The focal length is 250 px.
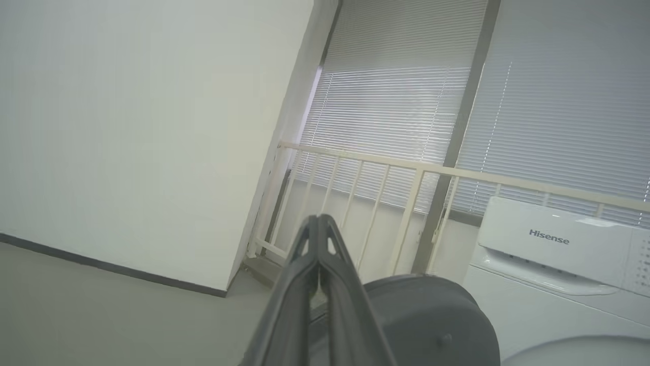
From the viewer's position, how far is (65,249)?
3.513 ft

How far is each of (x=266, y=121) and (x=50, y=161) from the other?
0.974m

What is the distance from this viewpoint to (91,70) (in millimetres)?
1069

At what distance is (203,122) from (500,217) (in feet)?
4.085

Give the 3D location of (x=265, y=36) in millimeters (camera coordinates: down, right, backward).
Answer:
(-725, -311, -1275)

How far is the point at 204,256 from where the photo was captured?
1.239 m

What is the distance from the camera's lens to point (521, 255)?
0.380m

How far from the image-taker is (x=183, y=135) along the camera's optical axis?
3.904 feet

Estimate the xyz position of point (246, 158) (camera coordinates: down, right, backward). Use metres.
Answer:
(-0.094, -0.407, -1.278)

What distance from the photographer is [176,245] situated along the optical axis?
47.29 inches

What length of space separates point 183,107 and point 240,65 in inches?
13.74

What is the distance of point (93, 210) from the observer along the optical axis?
3.600 feet

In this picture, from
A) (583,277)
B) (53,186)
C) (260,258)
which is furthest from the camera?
(260,258)

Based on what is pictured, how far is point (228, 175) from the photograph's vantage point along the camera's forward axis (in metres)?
1.257

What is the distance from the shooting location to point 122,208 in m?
1.130

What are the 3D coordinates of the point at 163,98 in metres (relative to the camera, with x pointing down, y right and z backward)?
(-0.369, -0.766, -1.159)

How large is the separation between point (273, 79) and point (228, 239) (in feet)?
2.832

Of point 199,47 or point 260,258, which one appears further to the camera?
point 260,258

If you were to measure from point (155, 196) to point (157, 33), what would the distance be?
0.773 metres

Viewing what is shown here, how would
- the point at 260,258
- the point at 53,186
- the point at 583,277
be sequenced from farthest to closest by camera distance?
1. the point at 260,258
2. the point at 53,186
3. the point at 583,277

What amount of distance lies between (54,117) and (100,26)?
458 millimetres

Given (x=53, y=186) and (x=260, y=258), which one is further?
(x=260, y=258)
